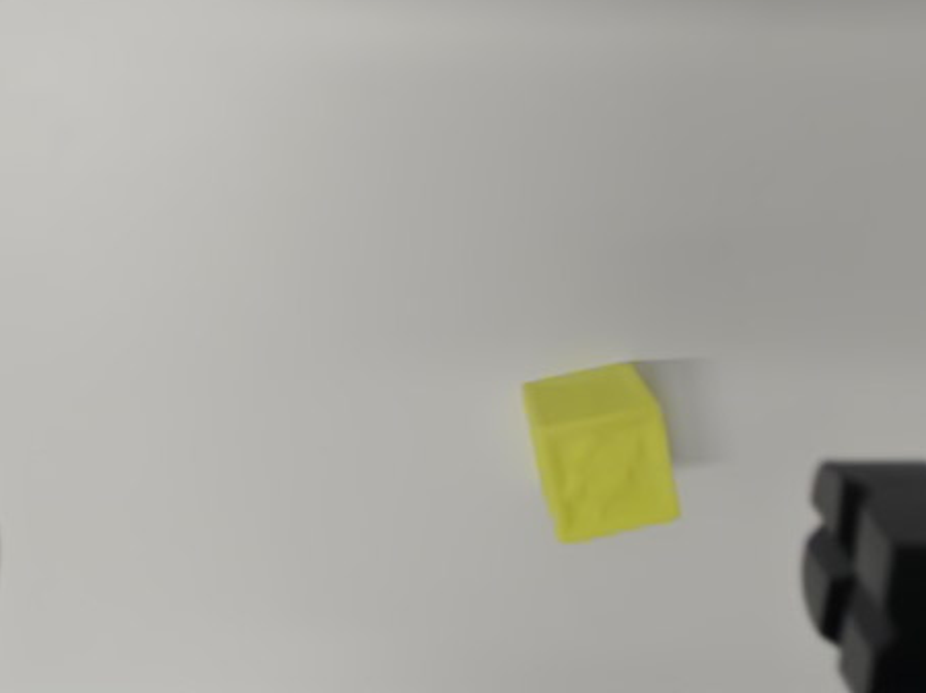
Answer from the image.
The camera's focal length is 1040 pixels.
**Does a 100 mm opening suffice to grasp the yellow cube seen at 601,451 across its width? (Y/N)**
Y.

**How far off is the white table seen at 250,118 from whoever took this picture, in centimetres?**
46.8 cm.

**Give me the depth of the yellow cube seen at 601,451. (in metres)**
0.450 m.

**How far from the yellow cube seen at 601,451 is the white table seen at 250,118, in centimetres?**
21.3 cm.

